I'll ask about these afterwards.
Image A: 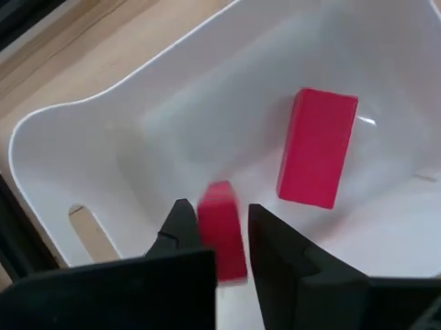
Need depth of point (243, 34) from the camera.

About 18.3 centimetres.

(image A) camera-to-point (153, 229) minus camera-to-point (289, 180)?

About 3.9 centimetres.

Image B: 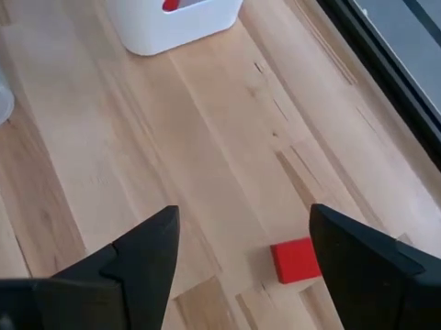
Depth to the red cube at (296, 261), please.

About 23.5 centimetres.

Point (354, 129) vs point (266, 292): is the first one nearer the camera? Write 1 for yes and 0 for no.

0

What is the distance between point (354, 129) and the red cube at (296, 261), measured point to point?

About 14.7 centimetres.

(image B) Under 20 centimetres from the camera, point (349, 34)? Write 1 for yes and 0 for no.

0

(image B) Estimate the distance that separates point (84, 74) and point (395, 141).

About 31.1 centimetres.

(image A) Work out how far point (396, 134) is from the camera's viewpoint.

About 18.0 centimetres.

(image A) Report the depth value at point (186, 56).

About 17.5 centimetres.

